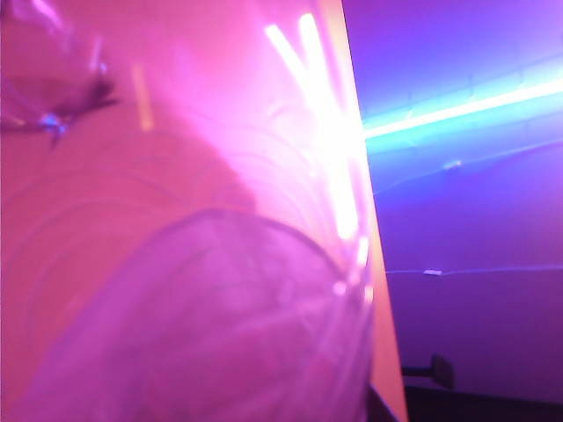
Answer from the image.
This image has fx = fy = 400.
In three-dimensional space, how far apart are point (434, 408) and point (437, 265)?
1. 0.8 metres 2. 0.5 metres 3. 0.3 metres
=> 2.
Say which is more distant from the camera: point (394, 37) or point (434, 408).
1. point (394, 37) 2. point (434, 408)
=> 1.
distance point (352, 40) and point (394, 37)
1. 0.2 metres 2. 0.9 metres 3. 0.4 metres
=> 1.
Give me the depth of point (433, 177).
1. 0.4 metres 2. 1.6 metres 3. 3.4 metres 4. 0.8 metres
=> 2.
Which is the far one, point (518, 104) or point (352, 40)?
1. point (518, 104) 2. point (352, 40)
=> 2.
